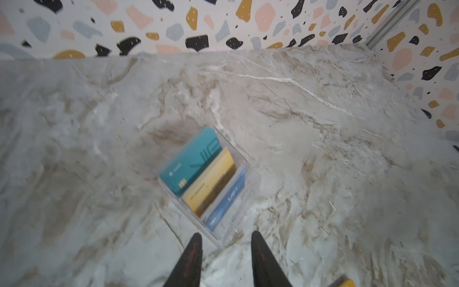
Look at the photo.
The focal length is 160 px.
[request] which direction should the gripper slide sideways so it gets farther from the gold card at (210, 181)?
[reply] Right
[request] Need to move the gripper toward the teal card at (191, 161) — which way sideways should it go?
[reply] Left
